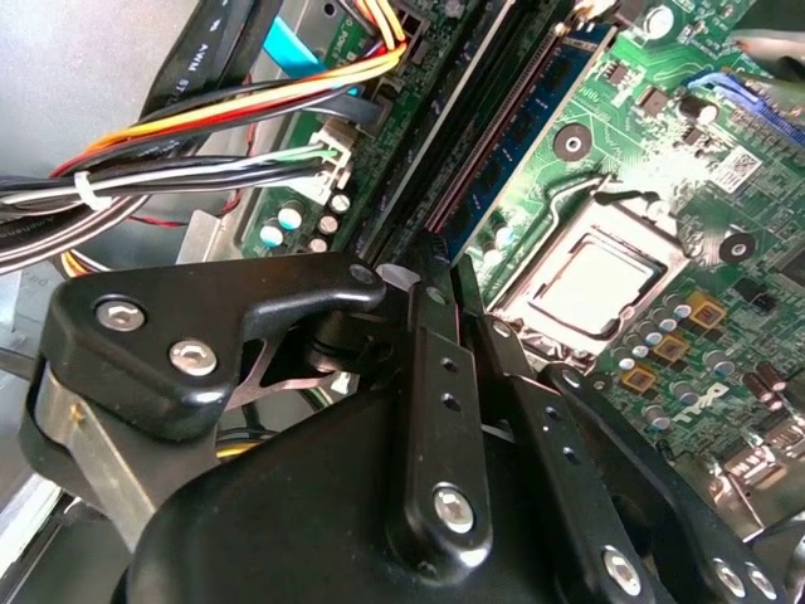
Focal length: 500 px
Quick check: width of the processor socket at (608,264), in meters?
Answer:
0.055 m or so.
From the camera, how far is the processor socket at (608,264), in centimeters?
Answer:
Estimated at 17.6 cm.
